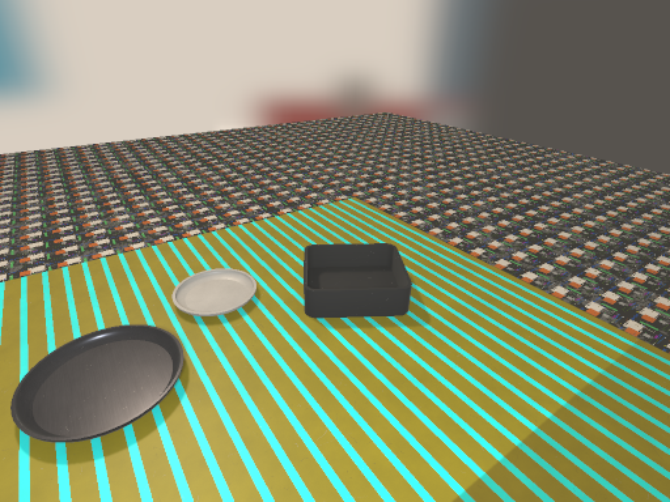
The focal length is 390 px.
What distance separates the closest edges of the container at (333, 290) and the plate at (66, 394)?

approx. 19.2 centimetres

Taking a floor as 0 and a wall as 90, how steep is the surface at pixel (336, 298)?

approx. 90 degrees

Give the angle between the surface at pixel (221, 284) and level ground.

approx. 2 degrees

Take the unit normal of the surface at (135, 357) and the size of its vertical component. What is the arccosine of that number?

approx. 0 degrees

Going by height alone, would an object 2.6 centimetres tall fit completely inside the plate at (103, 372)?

nope

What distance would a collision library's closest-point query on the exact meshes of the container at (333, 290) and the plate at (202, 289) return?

approx. 8.2 centimetres

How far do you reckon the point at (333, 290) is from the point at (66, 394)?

approx. 37.0 centimetres

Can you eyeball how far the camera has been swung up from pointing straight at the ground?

approx. 61 degrees

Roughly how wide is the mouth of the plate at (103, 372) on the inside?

approx. 18.3 centimetres

